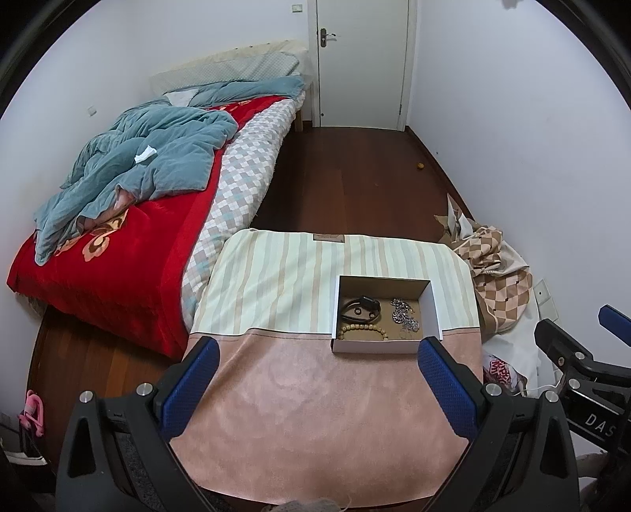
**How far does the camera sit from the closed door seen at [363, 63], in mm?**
The depth is 1548 mm.

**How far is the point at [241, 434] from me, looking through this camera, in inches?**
Roughly 12.5 in from the viewpoint.

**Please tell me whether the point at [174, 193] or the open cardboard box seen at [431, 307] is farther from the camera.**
The point at [174, 193] is further.

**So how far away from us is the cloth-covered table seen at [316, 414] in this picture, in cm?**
I'd estimate 34.3 cm.

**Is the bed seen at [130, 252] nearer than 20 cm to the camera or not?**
No

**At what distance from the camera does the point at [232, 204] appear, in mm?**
It's roughly 648 mm from the lens.

